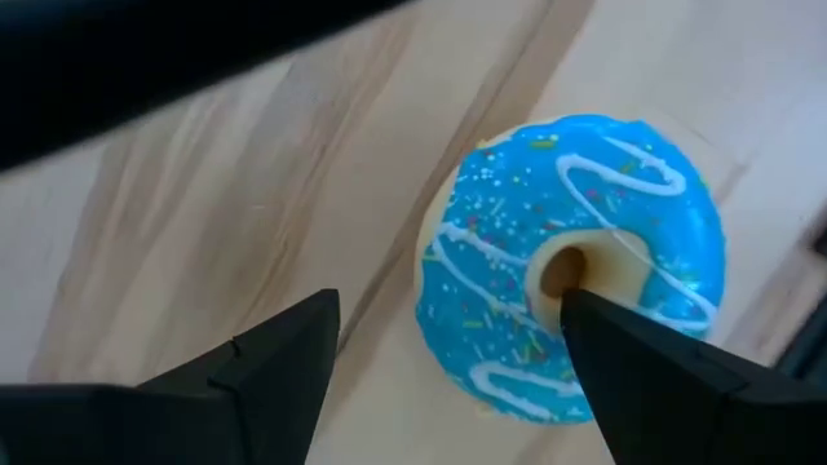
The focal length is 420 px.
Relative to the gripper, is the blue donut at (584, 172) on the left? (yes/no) No.
